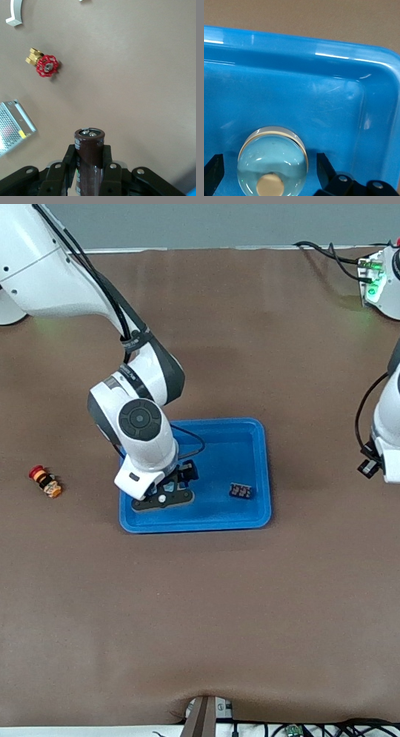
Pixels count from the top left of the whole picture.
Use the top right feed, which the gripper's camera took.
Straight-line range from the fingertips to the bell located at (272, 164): 4.7 centimetres.
